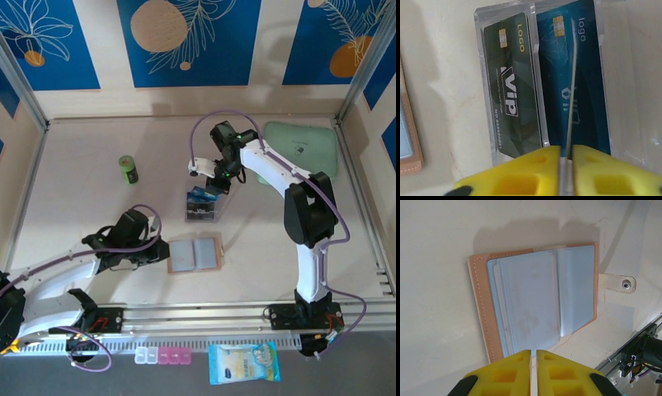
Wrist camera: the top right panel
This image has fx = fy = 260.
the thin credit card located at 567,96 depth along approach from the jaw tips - 5.0 cm
